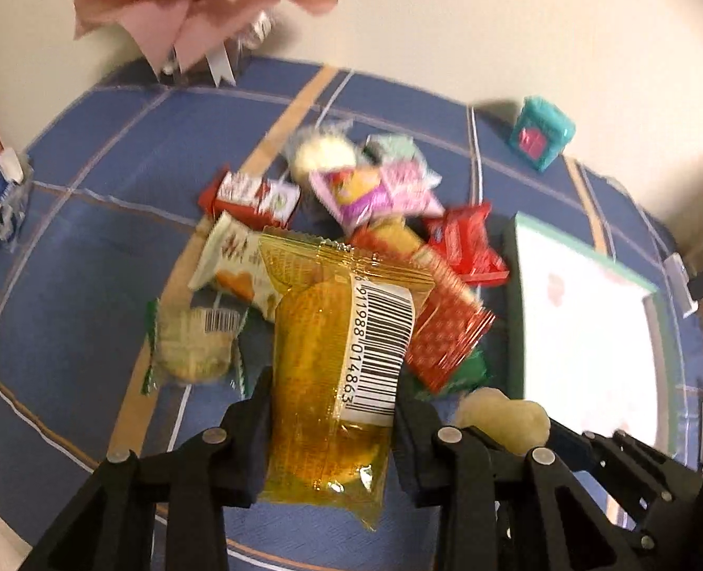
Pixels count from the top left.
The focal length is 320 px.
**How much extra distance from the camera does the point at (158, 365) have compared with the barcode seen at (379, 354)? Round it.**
roughly 3 inches

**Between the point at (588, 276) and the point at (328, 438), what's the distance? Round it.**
roughly 14 inches

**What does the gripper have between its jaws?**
It has a clear yellowish plastic package with a golden-brown item inside.

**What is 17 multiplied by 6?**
It is 102.

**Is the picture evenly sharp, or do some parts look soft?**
The items in the middle are fairly clear, while the background looks softer.

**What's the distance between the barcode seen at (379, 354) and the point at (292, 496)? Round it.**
roughly 2 inches

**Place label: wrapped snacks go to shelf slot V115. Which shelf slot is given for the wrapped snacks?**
The wrapped snacks go to shelf slot V115.

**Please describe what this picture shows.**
A black gripper is over a blue plaid cloth with a pile of colorful wrapped snacks, a white tray-like object with a pale green edge, and a small teal item.

